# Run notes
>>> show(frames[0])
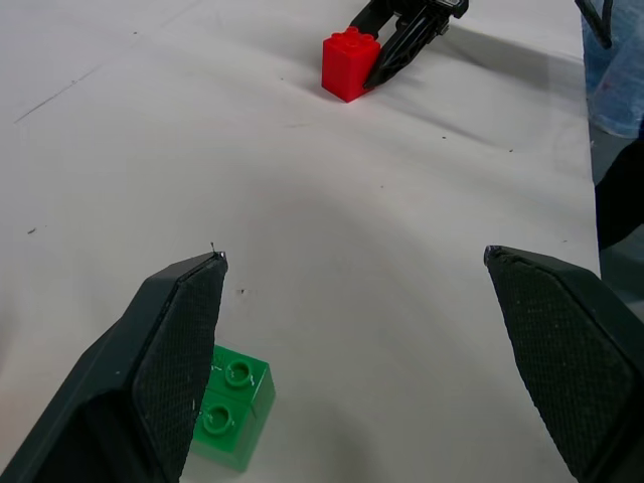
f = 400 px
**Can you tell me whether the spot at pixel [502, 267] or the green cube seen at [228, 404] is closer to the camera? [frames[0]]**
spot at pixel [502, 267]

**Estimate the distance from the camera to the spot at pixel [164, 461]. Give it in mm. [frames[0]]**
64

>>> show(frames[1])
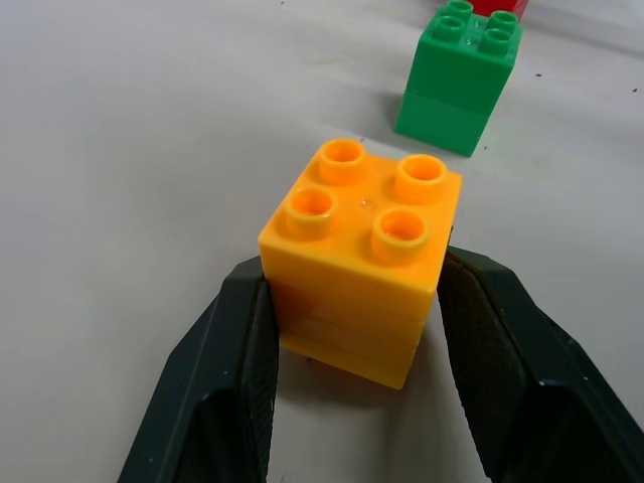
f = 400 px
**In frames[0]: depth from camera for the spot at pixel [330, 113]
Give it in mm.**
301

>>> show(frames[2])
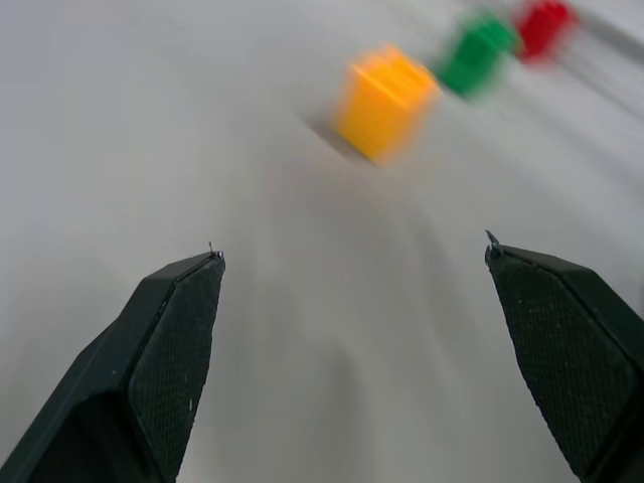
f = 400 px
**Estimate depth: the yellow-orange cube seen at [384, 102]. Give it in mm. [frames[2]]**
179

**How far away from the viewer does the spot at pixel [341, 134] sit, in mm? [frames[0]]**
288

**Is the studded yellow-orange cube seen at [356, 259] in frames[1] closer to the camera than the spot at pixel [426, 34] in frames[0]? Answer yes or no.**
yes

